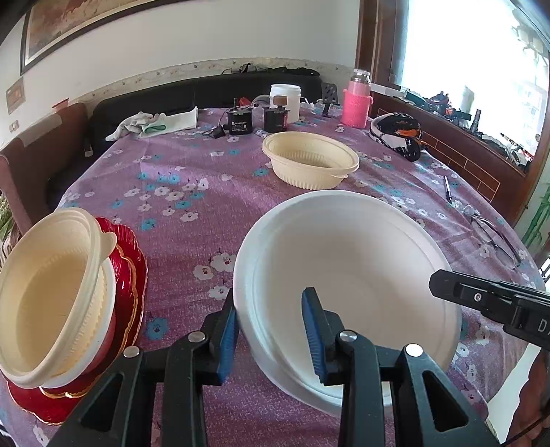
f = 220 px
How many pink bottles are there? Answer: There is one pink bottle.
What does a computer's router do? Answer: A router passes data between networks, such as a home network and the internet.
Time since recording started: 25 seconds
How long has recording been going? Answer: 25 seconds
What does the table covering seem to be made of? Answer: It seems to be made of fabric.
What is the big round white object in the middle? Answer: It is a large white bowl.
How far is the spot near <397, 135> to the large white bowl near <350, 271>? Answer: 0.484 metres.
